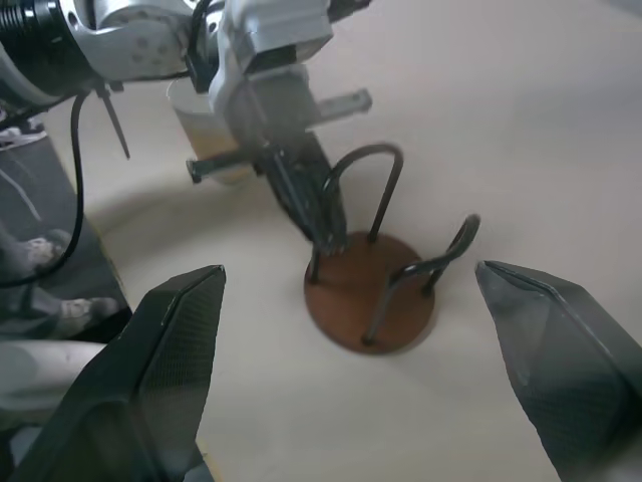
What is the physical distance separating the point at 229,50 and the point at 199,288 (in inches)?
6.50

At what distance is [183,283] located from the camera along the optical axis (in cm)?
8.1

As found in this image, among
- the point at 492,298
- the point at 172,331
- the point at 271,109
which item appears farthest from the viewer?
the point at 271,109

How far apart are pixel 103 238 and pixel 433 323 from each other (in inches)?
11.76

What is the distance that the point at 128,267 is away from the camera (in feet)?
1.137

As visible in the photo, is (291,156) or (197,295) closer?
(197,295)

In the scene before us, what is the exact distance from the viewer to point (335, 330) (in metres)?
0.300

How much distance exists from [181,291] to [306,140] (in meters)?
0.173

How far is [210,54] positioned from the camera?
0.254 m

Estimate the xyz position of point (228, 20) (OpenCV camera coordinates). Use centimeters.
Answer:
(-4.3, -11.1, 19.4)

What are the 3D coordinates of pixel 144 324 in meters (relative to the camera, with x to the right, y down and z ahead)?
(-0.030, 0.014, 0.068)

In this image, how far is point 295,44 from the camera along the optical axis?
193 mm

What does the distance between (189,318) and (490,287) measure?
0.070m

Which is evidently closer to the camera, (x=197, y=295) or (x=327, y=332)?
(x=197, y=295)

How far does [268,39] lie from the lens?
187mm

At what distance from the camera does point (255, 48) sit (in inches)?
7.39

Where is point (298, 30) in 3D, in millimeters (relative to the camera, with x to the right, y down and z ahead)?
(-8, -103, 190)

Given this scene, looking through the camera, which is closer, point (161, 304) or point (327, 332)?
point (161, 304)

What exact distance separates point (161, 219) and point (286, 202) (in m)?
0.182

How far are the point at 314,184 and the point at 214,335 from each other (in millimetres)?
154

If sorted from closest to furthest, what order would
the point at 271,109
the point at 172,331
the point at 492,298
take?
the point at 172,331, the point at 492,298, the point at 271,109

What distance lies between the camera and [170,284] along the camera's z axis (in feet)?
0.264

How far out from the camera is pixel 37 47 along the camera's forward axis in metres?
0.249
